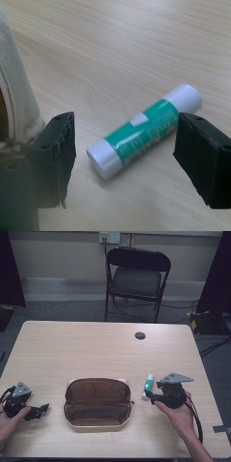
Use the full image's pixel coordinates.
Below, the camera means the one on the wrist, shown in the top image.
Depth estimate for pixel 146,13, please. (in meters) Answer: about 0.273 meters
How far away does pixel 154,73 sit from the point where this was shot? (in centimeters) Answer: about 21.2 centimeters
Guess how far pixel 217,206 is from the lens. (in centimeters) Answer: about 7.7 centimeters
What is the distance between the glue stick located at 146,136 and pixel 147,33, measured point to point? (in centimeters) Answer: about 15.1 centimeters
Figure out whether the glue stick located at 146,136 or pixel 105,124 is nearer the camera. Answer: the glue stick located at 146,136
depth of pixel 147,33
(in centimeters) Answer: about 24.9 centimeters
